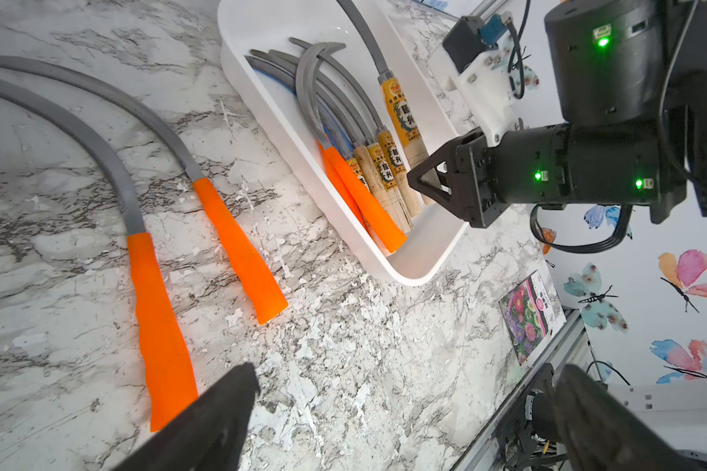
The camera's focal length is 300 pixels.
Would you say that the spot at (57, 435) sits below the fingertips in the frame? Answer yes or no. yes
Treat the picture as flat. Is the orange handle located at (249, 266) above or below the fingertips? above
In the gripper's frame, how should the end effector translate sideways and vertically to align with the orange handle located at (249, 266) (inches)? left 5.7, down 3.8
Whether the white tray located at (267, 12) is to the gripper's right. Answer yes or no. no
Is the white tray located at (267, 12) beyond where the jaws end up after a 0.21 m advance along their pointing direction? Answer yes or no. yes
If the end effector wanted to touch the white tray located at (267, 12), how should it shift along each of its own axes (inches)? left 6.1, up 4.6, forward 13.9
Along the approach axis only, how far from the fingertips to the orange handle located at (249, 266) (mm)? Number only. 176
